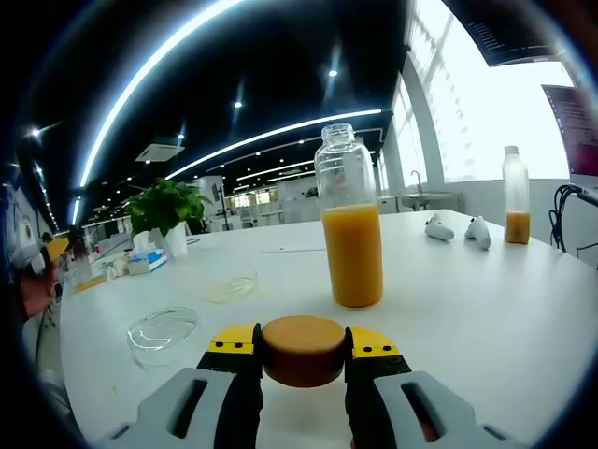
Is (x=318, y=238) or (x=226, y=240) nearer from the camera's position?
(x=318, y=238)

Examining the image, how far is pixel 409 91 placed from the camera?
207.8cm

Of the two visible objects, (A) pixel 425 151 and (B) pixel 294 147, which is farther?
(B) pixel 294 147

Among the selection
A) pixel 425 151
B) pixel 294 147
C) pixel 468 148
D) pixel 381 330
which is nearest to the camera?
pixel 381 330

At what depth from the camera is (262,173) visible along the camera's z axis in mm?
5026

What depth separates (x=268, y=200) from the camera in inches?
193.84

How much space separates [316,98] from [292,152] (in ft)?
6.028

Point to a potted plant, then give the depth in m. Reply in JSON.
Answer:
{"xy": [168, 221], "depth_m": 0.585}

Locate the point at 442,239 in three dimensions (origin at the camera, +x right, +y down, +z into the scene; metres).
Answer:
(0.321, 0.021, 0.397)

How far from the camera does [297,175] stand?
193.62 inches

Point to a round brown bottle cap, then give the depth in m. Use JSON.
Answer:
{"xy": [302, 355], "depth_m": 0.076}

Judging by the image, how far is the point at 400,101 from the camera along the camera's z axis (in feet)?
8.902

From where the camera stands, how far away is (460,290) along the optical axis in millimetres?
188

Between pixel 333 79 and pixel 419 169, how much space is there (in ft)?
7.002

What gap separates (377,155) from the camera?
4.983m

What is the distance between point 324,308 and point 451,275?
19.3 cm

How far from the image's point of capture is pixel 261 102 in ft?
10.233

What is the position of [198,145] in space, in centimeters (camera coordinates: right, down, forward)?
(-269.5, -210.5, 399.2)

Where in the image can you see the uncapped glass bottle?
[350, 241]

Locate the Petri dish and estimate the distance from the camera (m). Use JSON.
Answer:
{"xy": [234, 287], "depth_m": 0.324}

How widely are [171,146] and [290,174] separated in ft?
9.834
